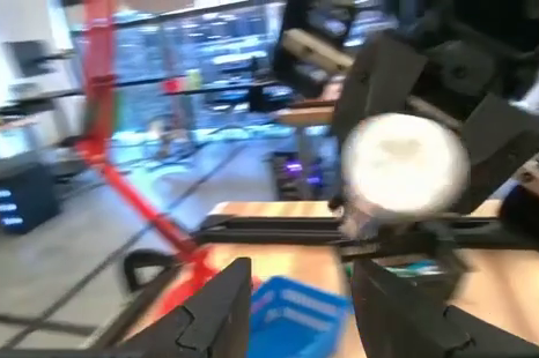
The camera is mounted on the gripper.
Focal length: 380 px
In the wrist camera frame, the gripper points at the blue tray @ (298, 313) by going down.
The blue tray has a depth from the camera of 461 mm.
